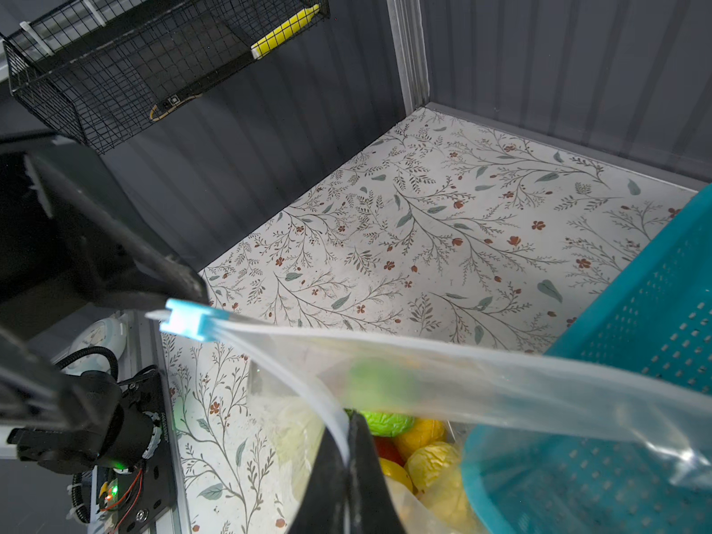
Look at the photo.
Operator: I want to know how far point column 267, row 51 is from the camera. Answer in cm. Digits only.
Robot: 39.5
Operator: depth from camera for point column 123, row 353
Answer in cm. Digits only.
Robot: 53.5
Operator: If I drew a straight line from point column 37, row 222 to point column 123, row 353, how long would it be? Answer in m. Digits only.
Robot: 0.535
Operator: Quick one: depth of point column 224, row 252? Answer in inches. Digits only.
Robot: 26.5
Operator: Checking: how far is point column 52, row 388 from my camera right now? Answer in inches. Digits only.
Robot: 2.8
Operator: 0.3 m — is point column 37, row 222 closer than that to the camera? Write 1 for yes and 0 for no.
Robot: 1
